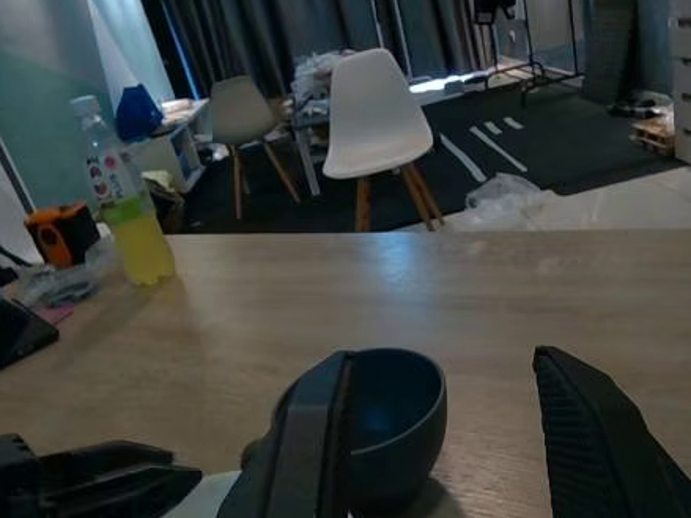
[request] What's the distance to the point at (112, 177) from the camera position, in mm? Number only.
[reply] 709
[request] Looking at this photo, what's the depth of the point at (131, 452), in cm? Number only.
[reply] 28.9
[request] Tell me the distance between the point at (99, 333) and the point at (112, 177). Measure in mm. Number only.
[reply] 172
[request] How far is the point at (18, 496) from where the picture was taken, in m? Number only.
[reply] 0.248
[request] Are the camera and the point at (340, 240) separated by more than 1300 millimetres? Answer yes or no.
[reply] no
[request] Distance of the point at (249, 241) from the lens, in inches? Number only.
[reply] 30.2
